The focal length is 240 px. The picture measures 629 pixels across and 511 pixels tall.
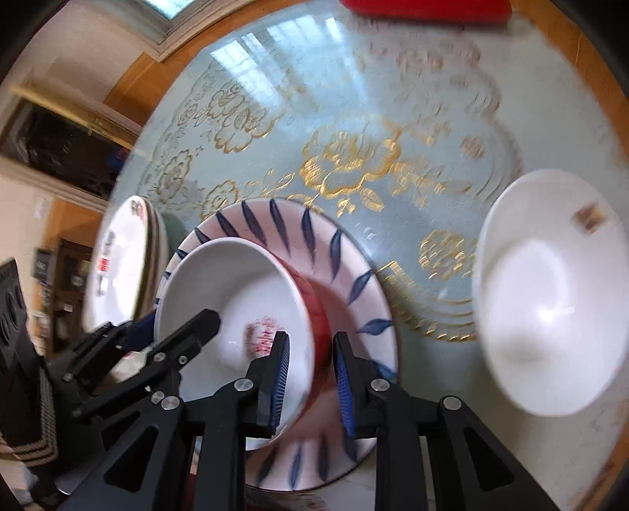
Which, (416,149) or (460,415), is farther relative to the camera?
(416,149)

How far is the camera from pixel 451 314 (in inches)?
4.91

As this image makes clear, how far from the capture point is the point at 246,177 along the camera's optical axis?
21.7 centimetres

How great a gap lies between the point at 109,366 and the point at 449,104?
0.320 m

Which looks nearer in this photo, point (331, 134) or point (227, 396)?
point (227, 396)

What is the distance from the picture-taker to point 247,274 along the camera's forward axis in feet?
0.469

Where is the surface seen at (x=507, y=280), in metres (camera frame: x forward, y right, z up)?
(0.111, 0.121, -0.003)

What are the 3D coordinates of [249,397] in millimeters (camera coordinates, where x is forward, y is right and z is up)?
(72, -20, -41)

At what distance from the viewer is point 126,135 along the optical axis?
166.9 cm

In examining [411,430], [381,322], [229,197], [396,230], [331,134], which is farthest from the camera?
[229,197]

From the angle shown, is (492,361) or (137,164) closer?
(492,361)

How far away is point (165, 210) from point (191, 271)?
0.211 m

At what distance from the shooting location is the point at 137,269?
252 mm

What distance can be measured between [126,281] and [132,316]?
0.407 ft

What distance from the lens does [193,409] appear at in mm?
66

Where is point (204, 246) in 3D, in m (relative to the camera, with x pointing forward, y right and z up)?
(0.120, -0.056, 0.015)

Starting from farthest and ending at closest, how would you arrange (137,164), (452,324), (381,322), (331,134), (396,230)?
1. (137,164)
2. (331,134)
3. (396,230)
4. (452,324)
5. (381,322)

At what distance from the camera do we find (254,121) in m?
0.234

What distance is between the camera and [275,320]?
5.74 inches

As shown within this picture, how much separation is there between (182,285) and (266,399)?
0.303ft

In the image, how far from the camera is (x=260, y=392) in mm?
76

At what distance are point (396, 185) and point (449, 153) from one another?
51mm

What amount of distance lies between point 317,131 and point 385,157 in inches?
2.85
